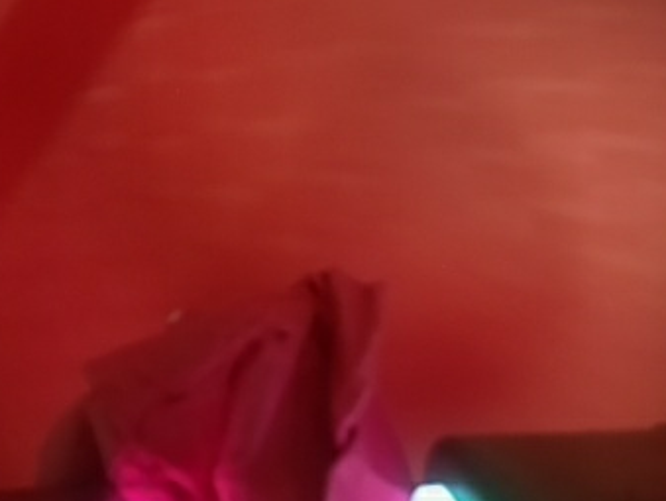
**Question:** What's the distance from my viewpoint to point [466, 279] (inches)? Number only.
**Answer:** 3.5

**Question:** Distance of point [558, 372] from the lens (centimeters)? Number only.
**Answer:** 8.8

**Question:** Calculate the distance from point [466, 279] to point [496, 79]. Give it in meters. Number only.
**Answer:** 0.026

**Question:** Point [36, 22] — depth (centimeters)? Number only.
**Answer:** 7.8

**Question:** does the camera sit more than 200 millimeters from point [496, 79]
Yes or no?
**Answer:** no

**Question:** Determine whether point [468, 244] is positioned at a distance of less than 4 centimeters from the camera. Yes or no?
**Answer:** no

